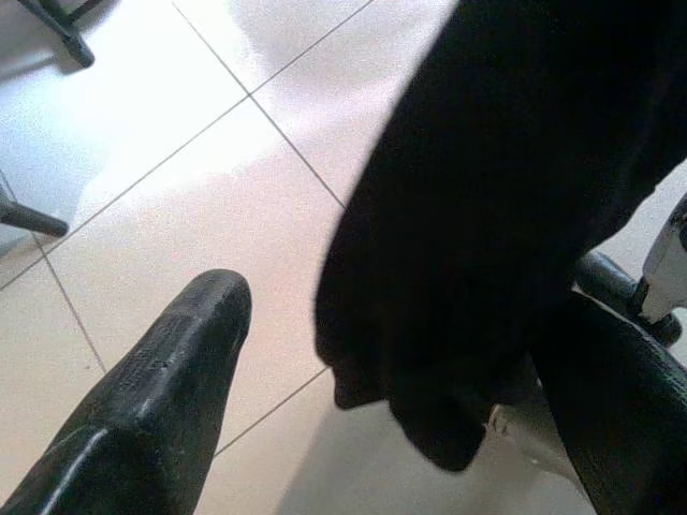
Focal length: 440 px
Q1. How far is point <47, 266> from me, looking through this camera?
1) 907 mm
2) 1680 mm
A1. 1

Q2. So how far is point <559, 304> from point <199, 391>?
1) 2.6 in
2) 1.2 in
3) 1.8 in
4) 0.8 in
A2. 1

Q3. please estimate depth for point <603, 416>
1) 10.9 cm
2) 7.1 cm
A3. 2

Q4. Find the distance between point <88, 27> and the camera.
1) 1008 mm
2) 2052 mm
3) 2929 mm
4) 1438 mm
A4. 1

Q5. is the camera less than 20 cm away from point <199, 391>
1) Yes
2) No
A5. 1

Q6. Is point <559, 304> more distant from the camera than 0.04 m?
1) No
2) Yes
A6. 2

